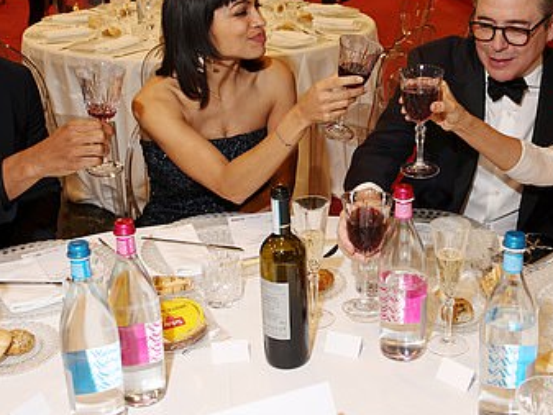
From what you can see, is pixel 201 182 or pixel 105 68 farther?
pixel 105 68

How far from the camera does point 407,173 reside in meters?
2.55

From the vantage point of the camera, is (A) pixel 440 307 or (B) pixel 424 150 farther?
(B) pixel 424 150

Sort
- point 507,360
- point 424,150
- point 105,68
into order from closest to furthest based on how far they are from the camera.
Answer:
point 507,360 → point 424,150 → point 105,68

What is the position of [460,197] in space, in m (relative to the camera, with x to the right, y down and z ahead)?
(0.63, -0.03, 2.74)

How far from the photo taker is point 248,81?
2954 millimetres

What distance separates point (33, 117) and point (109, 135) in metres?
0.87

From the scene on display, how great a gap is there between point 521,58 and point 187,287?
54.3 inches

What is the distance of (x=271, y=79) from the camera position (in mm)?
2991

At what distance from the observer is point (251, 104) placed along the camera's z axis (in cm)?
295

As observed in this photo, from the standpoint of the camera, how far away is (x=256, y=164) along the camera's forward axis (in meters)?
2.46

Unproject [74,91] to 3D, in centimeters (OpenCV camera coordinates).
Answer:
(-112, -65, 459)

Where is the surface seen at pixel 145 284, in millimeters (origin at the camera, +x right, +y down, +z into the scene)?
(-234, 137, 1488)

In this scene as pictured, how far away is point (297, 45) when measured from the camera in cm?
455

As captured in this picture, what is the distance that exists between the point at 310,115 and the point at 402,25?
4.40 metres

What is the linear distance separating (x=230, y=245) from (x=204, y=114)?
936mm

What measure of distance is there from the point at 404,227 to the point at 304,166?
206 centimetres

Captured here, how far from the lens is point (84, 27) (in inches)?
204

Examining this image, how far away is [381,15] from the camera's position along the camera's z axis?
10601 mm

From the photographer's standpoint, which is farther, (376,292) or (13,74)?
(13,74)

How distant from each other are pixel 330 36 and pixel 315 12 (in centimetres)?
84

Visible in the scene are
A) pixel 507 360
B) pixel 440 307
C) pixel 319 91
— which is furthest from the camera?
pixel 319 91

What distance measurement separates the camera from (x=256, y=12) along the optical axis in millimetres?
2711
